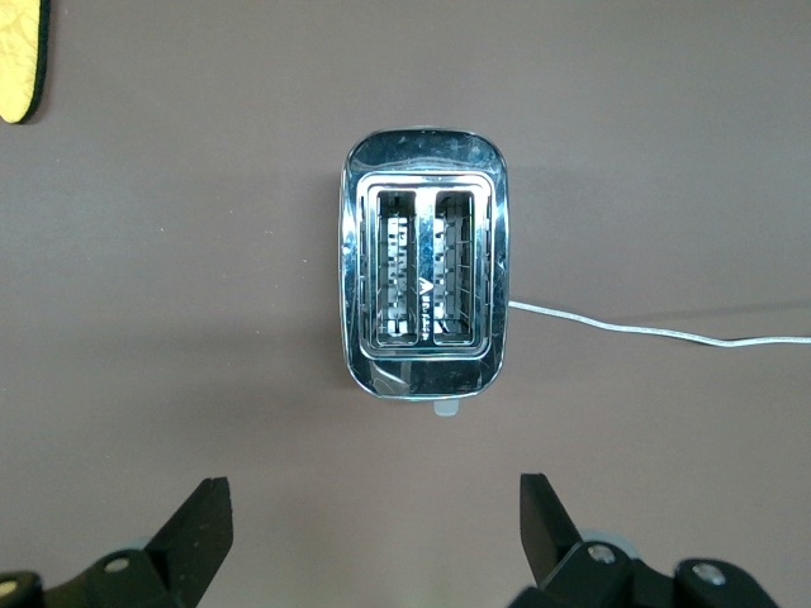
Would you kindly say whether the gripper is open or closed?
The gripper is open, with its two black fingers spread apart.

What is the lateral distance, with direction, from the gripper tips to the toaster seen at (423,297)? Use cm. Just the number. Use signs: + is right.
2.7

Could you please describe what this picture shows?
A shiny two-slot toaster with a pale cord sits on a plain grey-brown surface, seen from above, with two black gripper fingers at the bottom and part of a yellow item with a dark edge in the top left corner.

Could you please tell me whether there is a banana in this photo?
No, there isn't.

